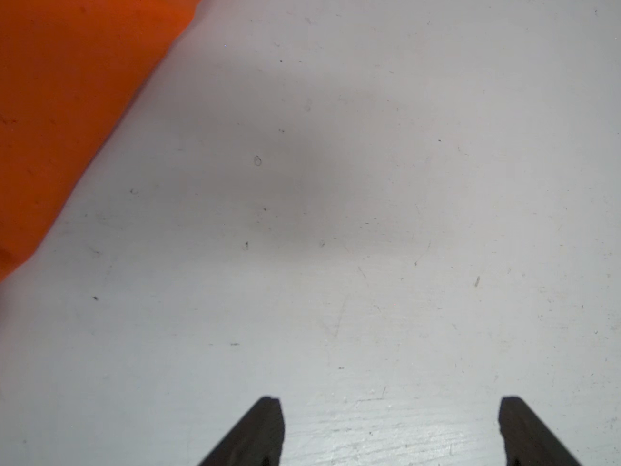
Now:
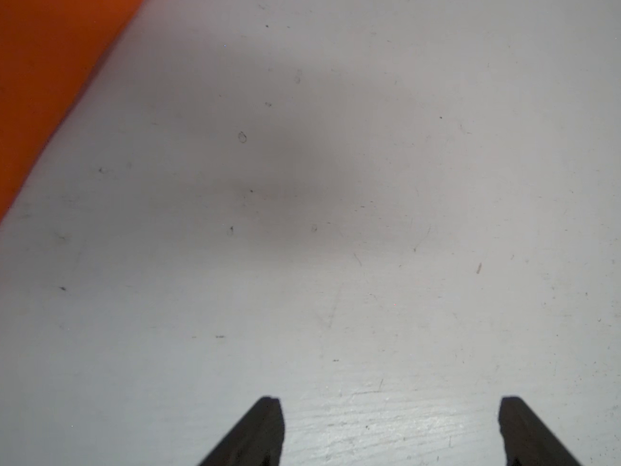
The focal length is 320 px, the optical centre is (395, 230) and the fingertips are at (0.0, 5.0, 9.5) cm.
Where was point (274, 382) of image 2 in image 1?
[283, 388]
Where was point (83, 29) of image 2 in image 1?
[122, 69]
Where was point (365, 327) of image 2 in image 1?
[368, 336]
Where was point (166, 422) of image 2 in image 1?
[183, 424]
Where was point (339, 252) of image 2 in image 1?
[345, 265]
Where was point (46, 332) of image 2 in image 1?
[79, 337]
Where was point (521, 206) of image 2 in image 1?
[517, 222]
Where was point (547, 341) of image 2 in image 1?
[544, 352]
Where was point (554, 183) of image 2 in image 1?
[548, 199]
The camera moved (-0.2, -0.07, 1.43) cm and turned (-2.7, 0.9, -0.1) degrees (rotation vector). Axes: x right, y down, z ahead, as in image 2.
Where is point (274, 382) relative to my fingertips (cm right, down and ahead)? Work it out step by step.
In image 1: (283, 388)
Lens distortion: small
Without the rotation = (283, 388) rotated by (2.7, -0.9, 0.1) degrees = (280, 370)
Parallax in y = 370 − 382 = -12 px
Pixels from centre = 370 − 230 = 140 px
Depth = (focal length × move down − pixels from centre × move ahead) / parallax = (320 × (-0.07) − 140 × 1.43) / (-12) = (-22.4 − 200.2) / (-12) = -222.6 / (-12) = 18.6 cm
Right of the camera ≈ -7.0 cm
Down from the camera ≈ 8.2 cm
Offset = (right, down, depth) − fingertips = (-7.0, 8.2, 18.6) − (0.0, 5.0, 9.5) = (-7.0, 3.2, 9.1) cm
Would closing now pinch that exact spot? no
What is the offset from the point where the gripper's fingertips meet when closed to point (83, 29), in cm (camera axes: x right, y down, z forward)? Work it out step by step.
In image 1: (122, 69)
Lens distortion: small
Without the rotation = (122, 69) rotated by (2.7, -0.9, 0.1) degrees = (106, 47)
Parallax in x = 106 − 83 = 23 px
Pixels from centre = 106 − 395 = -289 px
Depth = (focal length × move right − pixels from centre × move ahead) / parallax = (320 × (-0.2) − (-289) × 1.43) / 23 = (-64 − (-413.27)) / 23 = 349.27 / 23 = 15.2 cm
Right of the camera ≈ -14.9 cm
Down from the camera ≈ -9.0 cm
Offset = (right, down, depth) − fingertips = (-14.9, -9.0, 15.2) − (0.0, 5.0, 9.5) = (-14.9, -14.0, 5.7) cm
Would closing now pinch that exact spot? no
